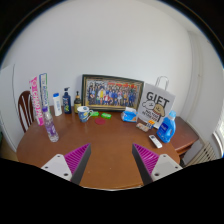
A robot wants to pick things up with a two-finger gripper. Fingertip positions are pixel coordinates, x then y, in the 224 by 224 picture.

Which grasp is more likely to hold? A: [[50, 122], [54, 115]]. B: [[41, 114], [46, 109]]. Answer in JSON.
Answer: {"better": "B", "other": "misses"}

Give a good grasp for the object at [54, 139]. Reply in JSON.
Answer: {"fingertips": [[40, 113], [50, 112]]}

